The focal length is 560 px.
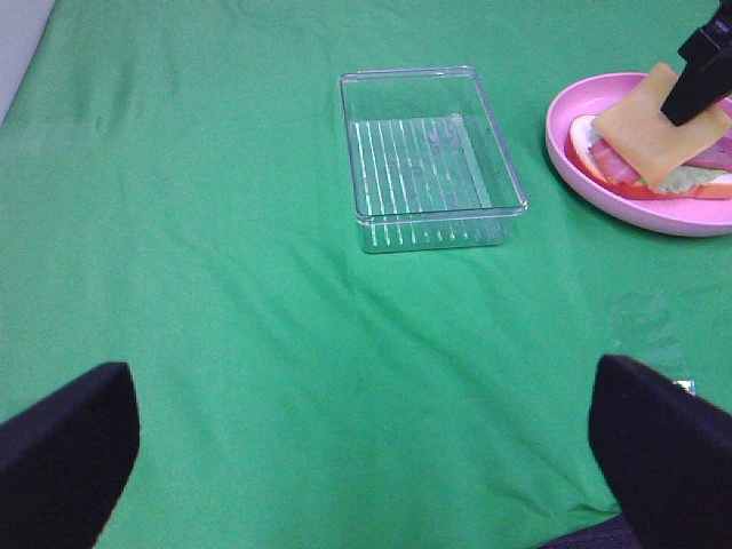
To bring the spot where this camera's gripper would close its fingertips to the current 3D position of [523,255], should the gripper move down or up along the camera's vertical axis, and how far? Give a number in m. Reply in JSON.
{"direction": "up", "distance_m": 0.026}

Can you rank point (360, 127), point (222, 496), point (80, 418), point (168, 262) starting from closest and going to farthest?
1. point (80, 418)
2. point (222, 496)
3. point (168, 262)
4. point (360, 127)

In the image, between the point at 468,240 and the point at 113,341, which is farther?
the point at 468,240

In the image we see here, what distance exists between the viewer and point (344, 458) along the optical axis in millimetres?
355

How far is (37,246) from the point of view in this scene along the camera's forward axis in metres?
0.456

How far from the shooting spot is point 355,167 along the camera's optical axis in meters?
0.521

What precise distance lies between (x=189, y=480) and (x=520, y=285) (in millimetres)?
274

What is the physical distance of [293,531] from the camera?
1.077ft

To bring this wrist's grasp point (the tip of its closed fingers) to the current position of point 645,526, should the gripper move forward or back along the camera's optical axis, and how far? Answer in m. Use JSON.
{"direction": "back", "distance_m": 0.018}

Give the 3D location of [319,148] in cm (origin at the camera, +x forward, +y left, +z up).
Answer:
(54.1, 4.2, 9.7)

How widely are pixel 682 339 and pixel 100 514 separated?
16.53 inches

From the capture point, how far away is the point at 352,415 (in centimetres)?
37.3

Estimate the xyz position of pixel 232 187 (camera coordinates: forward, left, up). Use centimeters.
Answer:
(50.4, 11.7, 5.6)

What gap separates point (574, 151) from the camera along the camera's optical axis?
1.681 ft

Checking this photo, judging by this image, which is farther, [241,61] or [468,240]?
[241,61]

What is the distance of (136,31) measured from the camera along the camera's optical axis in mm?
662

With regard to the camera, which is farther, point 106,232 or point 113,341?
point 106,232

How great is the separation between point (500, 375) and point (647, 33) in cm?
51.9

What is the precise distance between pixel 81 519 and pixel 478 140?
0.485 m

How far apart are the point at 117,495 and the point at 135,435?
12 mm

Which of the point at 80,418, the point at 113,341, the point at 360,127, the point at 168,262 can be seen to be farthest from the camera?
the point at 360,127

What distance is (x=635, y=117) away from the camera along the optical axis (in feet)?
1.574

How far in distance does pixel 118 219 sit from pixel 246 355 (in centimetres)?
17.7

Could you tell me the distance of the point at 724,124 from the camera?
439 millimetres

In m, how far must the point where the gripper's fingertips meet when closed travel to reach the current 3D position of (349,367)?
0.278

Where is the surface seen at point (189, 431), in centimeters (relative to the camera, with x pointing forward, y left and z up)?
(36.4, 11.2, -11.7)

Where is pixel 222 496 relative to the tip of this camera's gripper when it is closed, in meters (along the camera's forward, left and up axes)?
(0.218, 0.084, -0.116)
